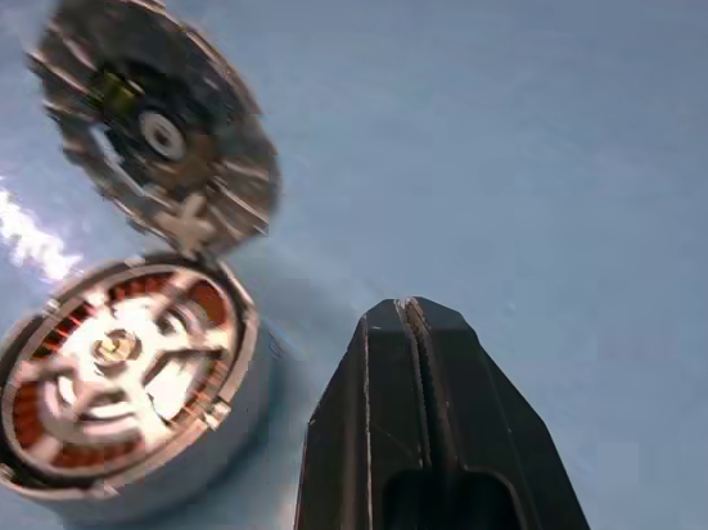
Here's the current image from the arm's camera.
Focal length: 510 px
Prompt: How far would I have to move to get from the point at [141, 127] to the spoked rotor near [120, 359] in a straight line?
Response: about 8.1 cm

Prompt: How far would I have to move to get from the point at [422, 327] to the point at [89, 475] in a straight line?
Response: about 12.7 cm

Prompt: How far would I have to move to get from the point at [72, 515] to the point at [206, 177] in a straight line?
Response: about 11.5 cm

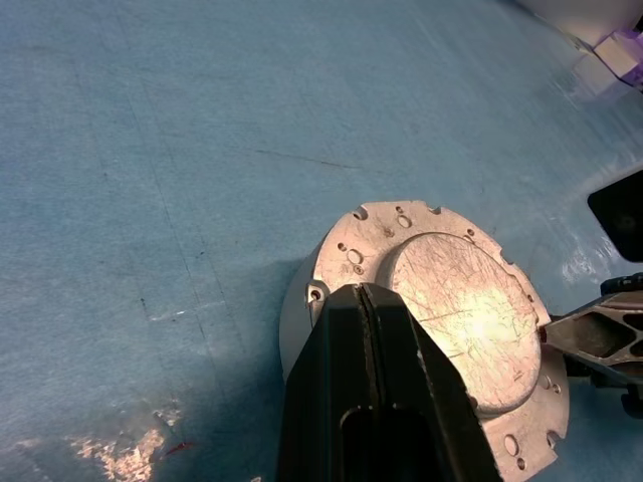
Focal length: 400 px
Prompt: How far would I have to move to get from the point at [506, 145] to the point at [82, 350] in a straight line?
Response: about 32.6 cm

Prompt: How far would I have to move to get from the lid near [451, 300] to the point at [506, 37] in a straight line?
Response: about 50.5 cm

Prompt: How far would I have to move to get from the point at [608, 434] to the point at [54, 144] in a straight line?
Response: about 28.4 cm

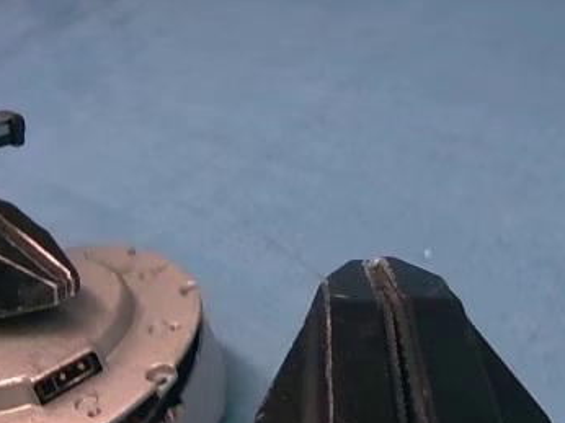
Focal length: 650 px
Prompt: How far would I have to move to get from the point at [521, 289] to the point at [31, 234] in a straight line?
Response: about 16.1 cm

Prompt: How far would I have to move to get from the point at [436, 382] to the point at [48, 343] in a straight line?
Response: about 12.3 cm

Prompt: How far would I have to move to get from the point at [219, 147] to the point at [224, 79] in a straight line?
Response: about 8.2 cm

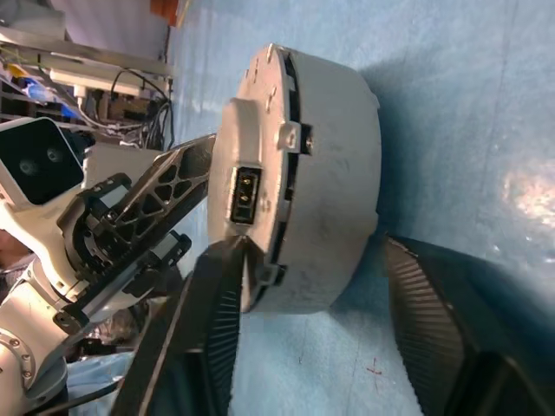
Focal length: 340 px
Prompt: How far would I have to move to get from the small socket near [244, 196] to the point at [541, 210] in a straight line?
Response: about 7.0 cm

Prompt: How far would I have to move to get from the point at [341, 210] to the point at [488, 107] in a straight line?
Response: about 4.2 cm

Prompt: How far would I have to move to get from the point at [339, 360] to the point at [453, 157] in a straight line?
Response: about 8.0 cm

